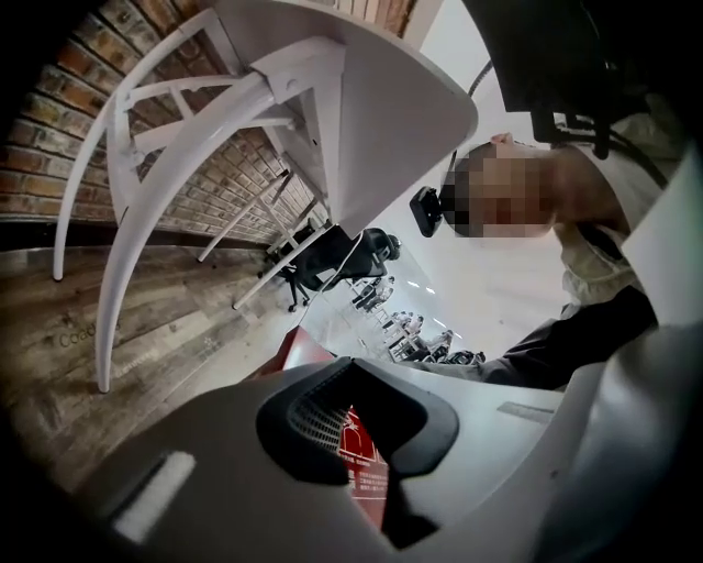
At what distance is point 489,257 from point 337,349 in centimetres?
388.1

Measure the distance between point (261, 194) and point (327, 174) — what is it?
67.1 cm

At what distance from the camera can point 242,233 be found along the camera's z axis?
1163 millimetres

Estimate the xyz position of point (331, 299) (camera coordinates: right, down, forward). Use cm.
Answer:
(-37.3, 40.3, 308.9)

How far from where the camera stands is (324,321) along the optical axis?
1997 mm

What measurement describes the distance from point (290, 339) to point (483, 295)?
203.63 inches

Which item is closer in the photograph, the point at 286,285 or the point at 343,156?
the point at 343,156

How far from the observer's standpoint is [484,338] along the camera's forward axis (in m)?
3.961

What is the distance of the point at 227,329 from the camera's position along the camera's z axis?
683 mm

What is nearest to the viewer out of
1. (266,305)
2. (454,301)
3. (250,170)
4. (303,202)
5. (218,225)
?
(250,170)

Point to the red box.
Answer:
(363,456)

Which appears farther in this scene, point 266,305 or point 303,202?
point 303,202

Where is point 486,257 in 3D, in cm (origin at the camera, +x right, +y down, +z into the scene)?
(321.4, -48.7, 328.9)

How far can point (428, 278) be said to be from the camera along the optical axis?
4321 mm

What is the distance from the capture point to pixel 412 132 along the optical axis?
3.87 inches

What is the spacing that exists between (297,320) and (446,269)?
4032mm

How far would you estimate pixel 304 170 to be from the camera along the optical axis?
54.3 centimetres

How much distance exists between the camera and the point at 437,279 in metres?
4.237
